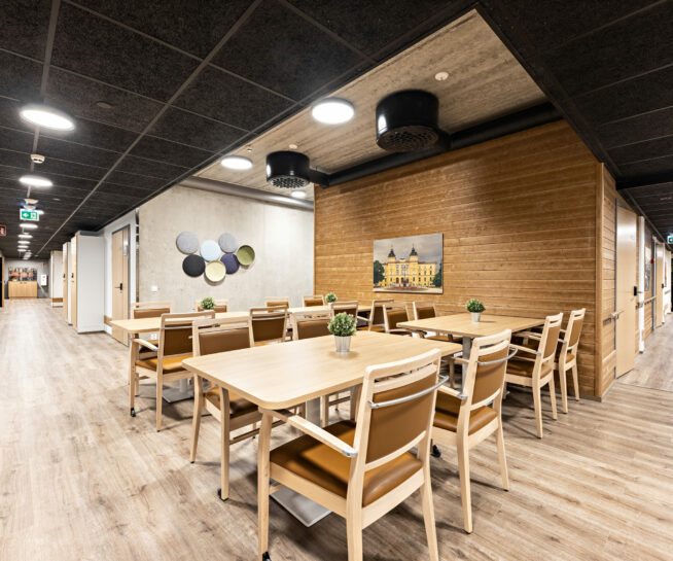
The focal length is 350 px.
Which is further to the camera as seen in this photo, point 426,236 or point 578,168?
point 426,236

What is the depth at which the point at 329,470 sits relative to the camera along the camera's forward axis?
1.40 m

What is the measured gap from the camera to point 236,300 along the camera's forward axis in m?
7.92

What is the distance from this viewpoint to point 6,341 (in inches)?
284

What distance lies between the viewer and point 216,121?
3094 millimetres

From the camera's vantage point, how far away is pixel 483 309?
12.0 ft

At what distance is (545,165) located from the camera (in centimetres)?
412

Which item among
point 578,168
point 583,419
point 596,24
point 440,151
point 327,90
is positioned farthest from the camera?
point 440,151

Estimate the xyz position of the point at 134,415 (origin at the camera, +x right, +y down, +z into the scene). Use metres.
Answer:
(-1.91, 1.28, 3.30)

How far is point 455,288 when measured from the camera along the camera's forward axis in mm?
4996

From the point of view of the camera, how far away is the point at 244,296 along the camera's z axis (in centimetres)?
807

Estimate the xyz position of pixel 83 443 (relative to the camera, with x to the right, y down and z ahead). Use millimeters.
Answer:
(-2002, 1289, 2762)

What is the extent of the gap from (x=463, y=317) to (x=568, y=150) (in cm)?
222

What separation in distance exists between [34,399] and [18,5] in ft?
12.3

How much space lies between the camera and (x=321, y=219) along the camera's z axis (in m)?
7.15

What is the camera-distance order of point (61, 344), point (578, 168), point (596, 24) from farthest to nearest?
point (61, 344) > point (578, 168) > point (596, 24)

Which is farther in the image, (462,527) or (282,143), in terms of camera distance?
(282,143)

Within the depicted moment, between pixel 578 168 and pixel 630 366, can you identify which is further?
pixel 630 366

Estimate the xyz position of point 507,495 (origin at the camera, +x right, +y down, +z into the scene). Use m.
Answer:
(1.03, 1.29, 2.09)

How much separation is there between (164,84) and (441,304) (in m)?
4.23

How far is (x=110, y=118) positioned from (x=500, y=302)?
4657 mm

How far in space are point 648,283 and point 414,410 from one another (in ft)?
33.3

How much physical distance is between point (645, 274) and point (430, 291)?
5921 mm
